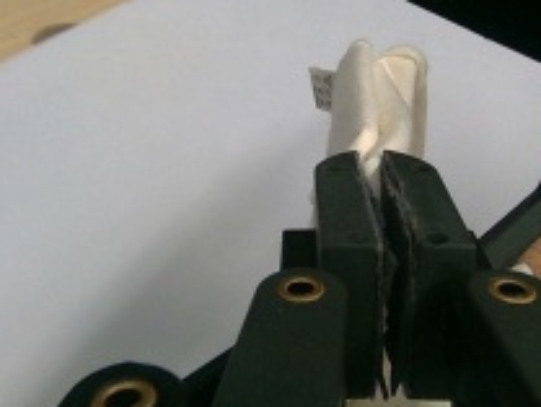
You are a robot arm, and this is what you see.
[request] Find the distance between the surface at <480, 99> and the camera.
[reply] 438 millimetres
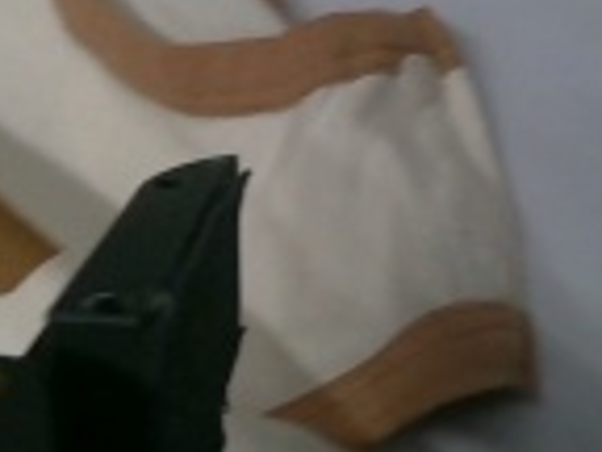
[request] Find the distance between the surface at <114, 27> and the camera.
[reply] 178 millimetres
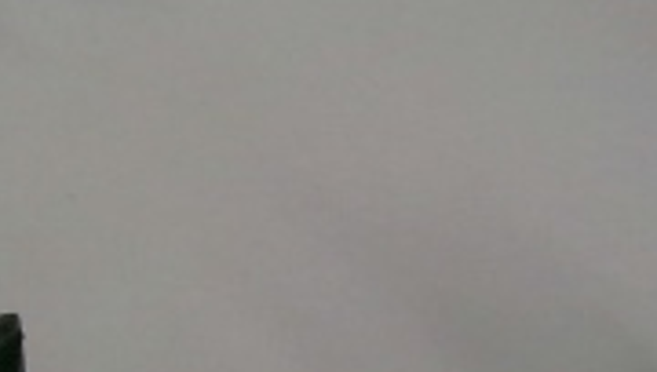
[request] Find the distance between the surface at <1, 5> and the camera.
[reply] 304 millimetres
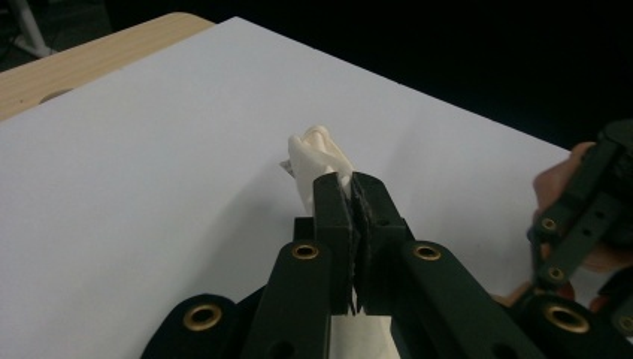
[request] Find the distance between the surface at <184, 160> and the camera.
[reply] 264 millimetres
